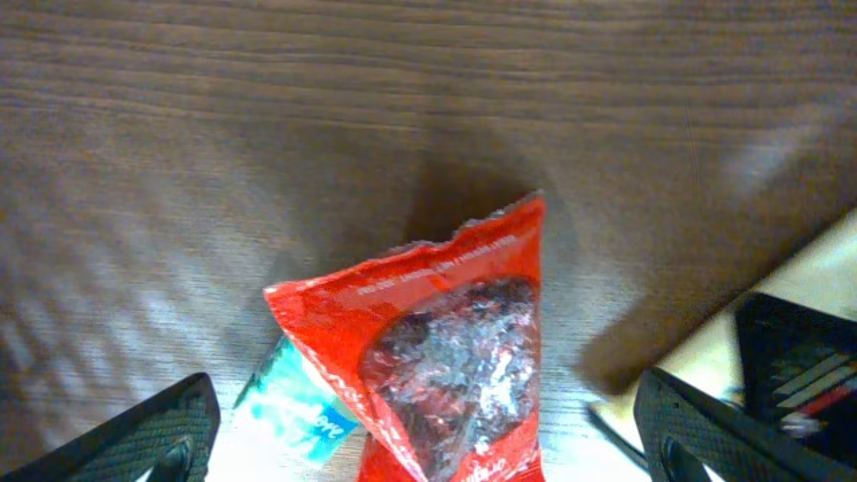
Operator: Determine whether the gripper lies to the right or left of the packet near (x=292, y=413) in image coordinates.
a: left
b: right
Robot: b: right
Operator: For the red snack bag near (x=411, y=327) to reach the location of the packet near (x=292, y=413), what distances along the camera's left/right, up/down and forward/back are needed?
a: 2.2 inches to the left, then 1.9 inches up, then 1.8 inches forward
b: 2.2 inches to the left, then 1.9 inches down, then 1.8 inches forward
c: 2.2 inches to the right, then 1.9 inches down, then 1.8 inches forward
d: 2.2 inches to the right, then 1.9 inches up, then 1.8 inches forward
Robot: b: 2.2 inches to the left, then 1.9 inches down, then 1.8 inches forward
